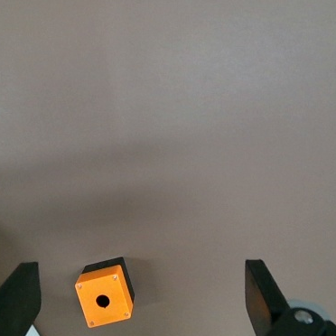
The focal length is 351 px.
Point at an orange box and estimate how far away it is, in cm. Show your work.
Position in the image: (106, 293)
Endpoints: (97, 264), (111, 322)
Size in pixels = sqrt((111 - 97)**2 + (322 - 264)**2) = 60 px
Real size ~ 9.6 cm
Depth = focal length * real size / size in pixels = 351 * 9.6 / 60 = 56.2 cm
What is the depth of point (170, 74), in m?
0.573
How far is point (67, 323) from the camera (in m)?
0.634
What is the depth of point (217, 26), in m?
0.561
